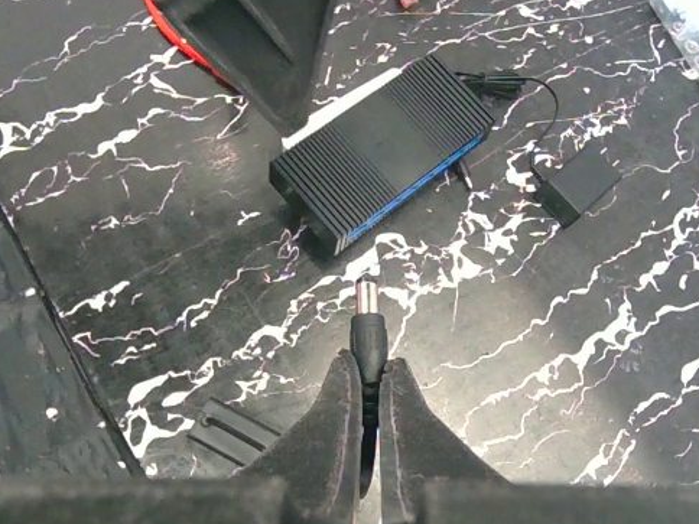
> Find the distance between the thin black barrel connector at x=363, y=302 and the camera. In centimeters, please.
14.4
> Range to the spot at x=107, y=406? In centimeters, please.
37.8
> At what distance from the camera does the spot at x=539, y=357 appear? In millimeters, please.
412
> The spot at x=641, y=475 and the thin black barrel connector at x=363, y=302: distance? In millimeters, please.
336
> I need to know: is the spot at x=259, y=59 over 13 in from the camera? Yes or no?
No
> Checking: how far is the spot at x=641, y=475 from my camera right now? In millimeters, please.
391
